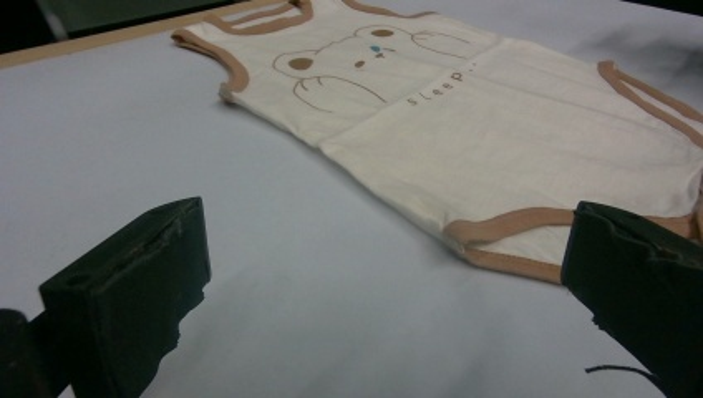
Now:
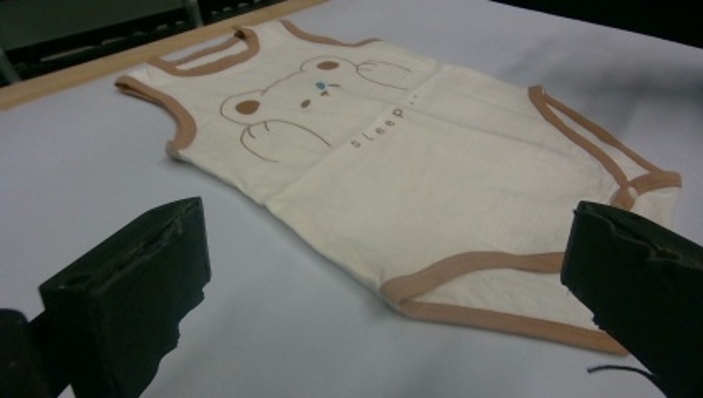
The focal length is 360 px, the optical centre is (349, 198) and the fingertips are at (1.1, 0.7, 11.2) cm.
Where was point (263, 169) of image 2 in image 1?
[316, 117]
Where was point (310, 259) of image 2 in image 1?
[366, 201]
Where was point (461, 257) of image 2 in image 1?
[530, 212]
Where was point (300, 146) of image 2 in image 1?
[354, 100]
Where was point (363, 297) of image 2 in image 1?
[423, 241]
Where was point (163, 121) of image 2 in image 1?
[216, 71]
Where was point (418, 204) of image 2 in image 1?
[481, 160]
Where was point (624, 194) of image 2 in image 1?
out of view
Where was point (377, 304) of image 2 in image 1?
[437, 248]
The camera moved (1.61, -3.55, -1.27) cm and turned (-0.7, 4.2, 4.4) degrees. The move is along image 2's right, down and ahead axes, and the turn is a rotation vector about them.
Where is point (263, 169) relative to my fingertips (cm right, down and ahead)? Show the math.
In image 1: (316, 117)
Lens distortion: small
Corrected for the turn = (316, 117) rotated by (0.7, -4.2, -4.4) degrees = (283, 115)
Shift in y = 115 − 169 = -54 px
Pixels from centre = 115 − 198 = -83 px
Depth = (focal length × move down − pixels from centre × move ahead) ÷ shift = (360 × (-3.55) − (-83) × (-1.27)) ÷ (-54) = (-1278 − 105.41) ÷ (-54) = -1383.41 ÷ (-54) = 25.6 cm
Right of the camera = (x − centre x) × depth ÷ focal length = (263 − 349) × 25.6 ÷ 360 = -6.1 cm
Down from the camera = (y − centre y) × depth ÷ focal length = (169 − 198) × 25.6 ÷ 360 = -2.1 cm
Offset = (right, down, depth) − fingertips = (-6.1, -2.1, 25.6) − (1.1, 0.7, 11.2) = (-7.2, -2.8, 14.4) cm
Would closing now pinch that exact spot? no
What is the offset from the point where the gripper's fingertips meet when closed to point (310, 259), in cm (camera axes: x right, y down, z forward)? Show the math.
In image 1: (366, 201)
Lens distortion: small
Corrected for the turn = (366, 201) rotated by (0.7, -4.2, -4.4) degrees = (340, 196)
Shift in y = 196 − 259 = -63 px
Pixels from centre = 196 − 198 = -2 px
Depth = (focal length × move down − pixels from centre × move ahead) ÷ shift = (360 × (-3.55) − (-2) × (-1.27)) ÷ (-63) = (-1278 − 2.54) ÷ (-63) = -1280.54 ÷ (-63) = 20.3 cm
Right of the camera = (x − centre x) × depth ÷ focal length = (310 − 349) × 20.3 ÷ 360 = -2.2 cm
Down from the camera = (y − centre y) × depth ÷ focal length = (259 − 198) × 20.3 ÷ 360 = 3.4 cm
Offset = (right, down, depth) − fingertips = (-2.2, 3.4, 20.3) − (1.1, 0.7, 11.2) = (-3.3, 2.7, 9.1) cm
Would closing now pinch that exact spot? no
